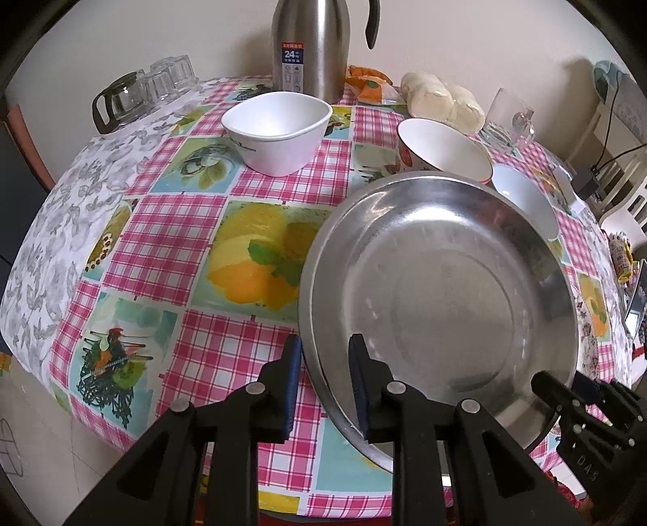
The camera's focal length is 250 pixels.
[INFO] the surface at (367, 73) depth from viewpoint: 36 centimeters.
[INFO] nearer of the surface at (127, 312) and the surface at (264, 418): The surface at (264, 418).
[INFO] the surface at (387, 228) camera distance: 19 centimeters.
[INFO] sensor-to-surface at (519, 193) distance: 24 centimeters.
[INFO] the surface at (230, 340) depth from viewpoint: 18 centimeters.
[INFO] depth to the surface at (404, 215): 19 centimeters.
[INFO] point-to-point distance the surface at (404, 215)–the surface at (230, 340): 17 centimeters.
